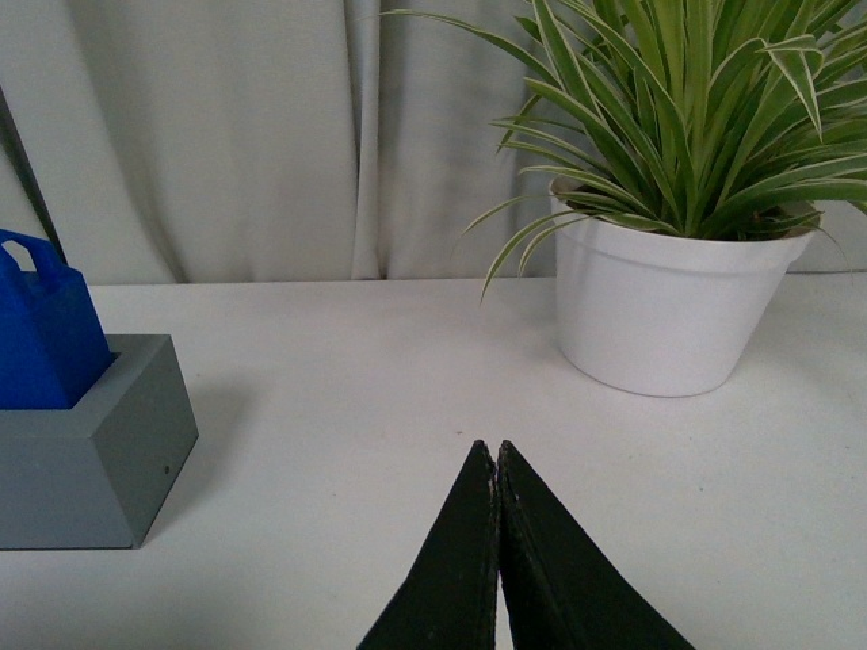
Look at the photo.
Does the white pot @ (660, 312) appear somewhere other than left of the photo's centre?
yes
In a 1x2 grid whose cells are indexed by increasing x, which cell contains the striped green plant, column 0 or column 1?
column 1
